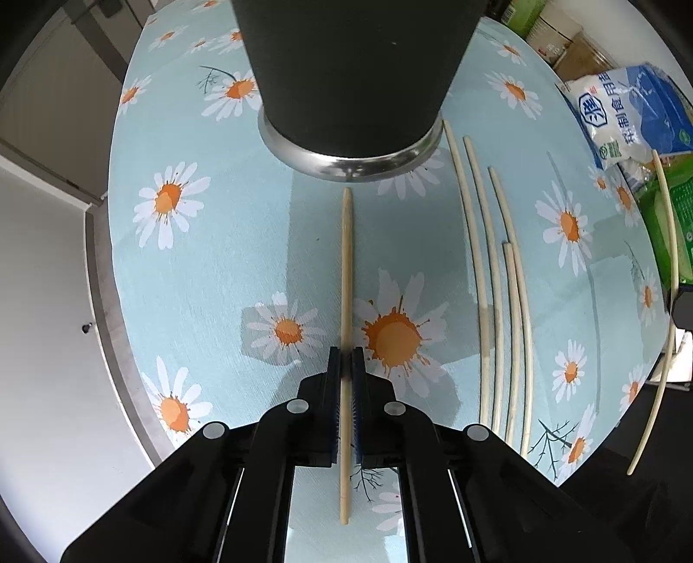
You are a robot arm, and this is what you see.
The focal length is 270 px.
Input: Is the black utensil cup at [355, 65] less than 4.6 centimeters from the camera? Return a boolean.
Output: false
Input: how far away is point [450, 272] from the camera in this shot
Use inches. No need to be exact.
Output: 5 inches
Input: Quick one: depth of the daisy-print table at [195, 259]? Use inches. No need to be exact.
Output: 5 inches
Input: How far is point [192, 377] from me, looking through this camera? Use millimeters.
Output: 125 millimeters
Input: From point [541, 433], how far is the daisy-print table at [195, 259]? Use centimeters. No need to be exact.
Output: 24 centimeters
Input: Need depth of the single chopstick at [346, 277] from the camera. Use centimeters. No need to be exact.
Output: 13 centimeters
